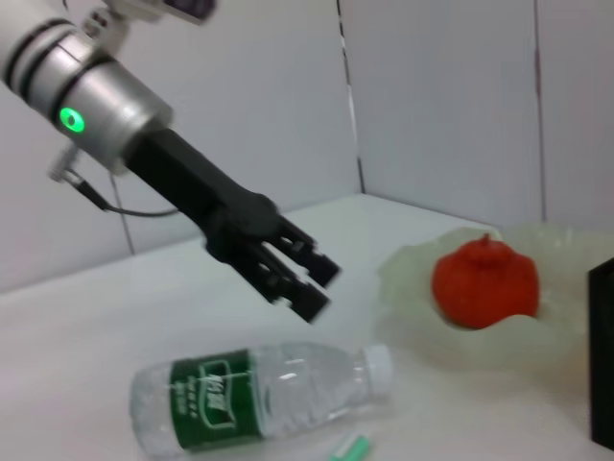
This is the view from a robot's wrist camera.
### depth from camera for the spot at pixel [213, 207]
Along the camera's viewing axis, the spot at pixel [213, 207] is 381 millimeters out.

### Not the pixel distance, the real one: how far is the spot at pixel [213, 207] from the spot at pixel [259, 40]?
From the spot at pixel [213, 207] to the spot at pixel [259, 40] it is 548 millimeters.

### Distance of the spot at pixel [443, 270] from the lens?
The camera's distance to the spot at pixel [443, 270] comes out to 502 millimeters.

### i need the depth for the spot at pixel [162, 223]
The spot at pixel [162, 223] is at a depth of 875 millimeters.

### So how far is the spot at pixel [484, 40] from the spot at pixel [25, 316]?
A string stretched from the spot at pixel [484, 40] to the spot at pixel [25, 316] would measure 615 millimeters.

